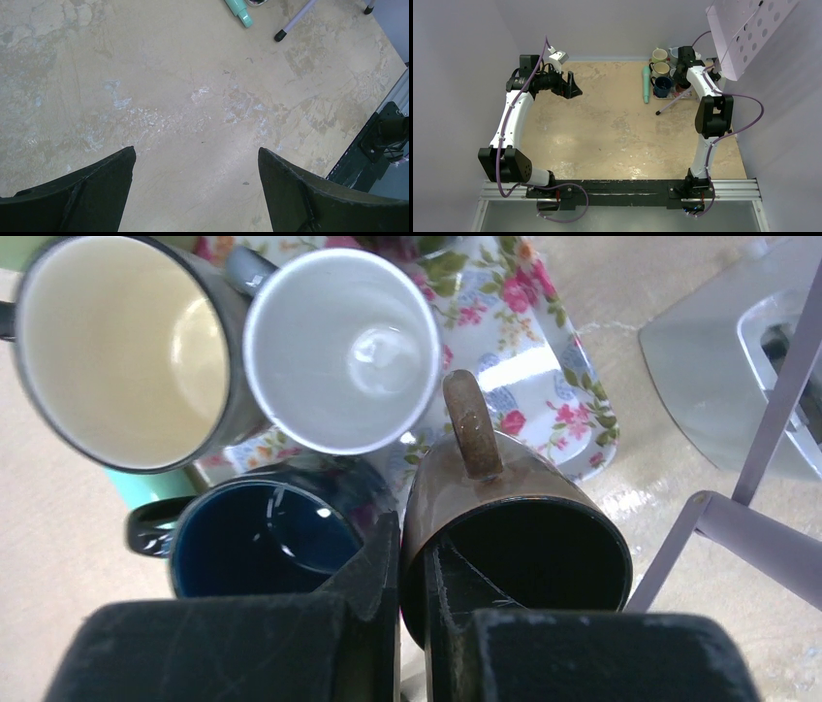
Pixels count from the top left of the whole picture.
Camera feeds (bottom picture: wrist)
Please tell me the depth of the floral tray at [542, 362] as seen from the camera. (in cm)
22.3 centimetres

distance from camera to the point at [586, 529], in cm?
13.1 centimetres

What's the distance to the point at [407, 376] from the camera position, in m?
0.225 metres

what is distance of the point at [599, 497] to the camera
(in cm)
24.0 centimetres

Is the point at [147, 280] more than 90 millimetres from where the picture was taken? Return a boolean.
true

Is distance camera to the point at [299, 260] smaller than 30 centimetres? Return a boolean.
true

